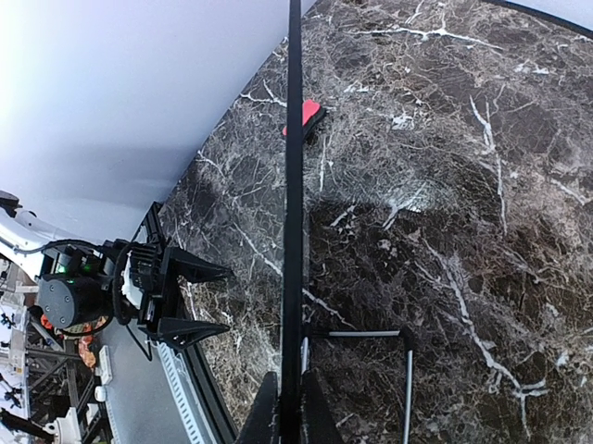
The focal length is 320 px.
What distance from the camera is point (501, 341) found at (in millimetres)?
229

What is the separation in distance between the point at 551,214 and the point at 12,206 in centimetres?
70.7

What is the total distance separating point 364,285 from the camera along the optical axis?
0.341m

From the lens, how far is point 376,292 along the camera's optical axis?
32.9cm

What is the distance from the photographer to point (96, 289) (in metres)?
0.328

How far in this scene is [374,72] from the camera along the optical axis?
1.381ft

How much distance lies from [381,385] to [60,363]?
3862 mm

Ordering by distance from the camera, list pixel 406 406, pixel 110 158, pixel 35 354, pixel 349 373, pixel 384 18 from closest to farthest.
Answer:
pixel 406 406 < pixel 349 373 < pixel 384 18 < pixel 110 158 < pixel 35 354

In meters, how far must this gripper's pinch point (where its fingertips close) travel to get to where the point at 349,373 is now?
0.261

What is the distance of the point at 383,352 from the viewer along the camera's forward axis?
0.303 metres

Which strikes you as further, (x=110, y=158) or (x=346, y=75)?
(x=110, y=158)

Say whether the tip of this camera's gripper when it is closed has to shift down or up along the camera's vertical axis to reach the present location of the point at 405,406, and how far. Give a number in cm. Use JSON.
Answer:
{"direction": "down", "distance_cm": 13.2}

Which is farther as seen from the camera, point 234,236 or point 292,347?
point 234,236

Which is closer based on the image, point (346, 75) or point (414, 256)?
point (414, 256)

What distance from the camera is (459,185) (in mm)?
301

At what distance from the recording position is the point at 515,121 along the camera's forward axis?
27.0cm

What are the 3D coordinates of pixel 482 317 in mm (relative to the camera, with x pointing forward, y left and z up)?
(249, -181, -89)

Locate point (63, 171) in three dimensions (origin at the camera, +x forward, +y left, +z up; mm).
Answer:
(603, 521, 118)

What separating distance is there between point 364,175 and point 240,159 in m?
0.268

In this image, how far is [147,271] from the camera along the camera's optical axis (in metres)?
0.282

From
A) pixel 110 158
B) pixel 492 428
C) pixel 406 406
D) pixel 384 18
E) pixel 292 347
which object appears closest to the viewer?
pixel 292 347

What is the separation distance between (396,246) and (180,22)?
59.4cm

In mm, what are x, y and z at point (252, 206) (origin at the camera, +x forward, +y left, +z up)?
(506, 57, 25)

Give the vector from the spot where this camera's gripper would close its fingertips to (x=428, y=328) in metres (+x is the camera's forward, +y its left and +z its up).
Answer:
(0.187, -0.138, -0.053)

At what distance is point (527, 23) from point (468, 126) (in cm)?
18.7

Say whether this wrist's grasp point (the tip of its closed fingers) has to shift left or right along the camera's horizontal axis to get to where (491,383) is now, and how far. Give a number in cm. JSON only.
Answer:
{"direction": "right", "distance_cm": 18.4}

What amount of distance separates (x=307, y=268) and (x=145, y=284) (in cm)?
19.8
